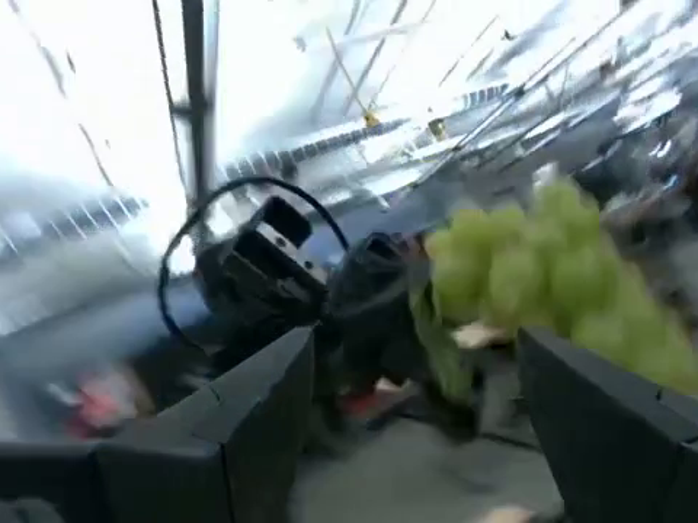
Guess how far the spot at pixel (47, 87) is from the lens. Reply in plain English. Roughly 273 centimetres from the viewpoint.
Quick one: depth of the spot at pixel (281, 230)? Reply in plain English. It's about 28 centimetres away.
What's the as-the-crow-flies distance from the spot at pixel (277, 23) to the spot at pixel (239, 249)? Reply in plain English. Straight line: 330 centimetres.
